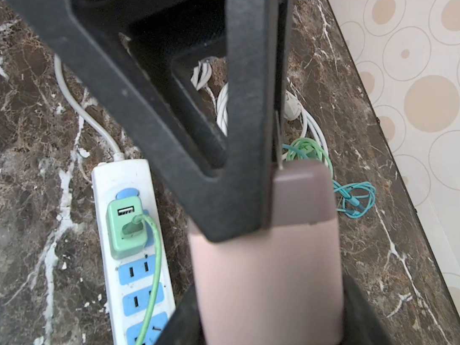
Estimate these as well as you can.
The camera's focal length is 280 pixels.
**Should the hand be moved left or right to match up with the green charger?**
I'm going with left.

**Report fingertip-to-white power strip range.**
Close to 22.1 centimeters.

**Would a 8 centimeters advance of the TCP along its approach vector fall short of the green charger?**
Yes.

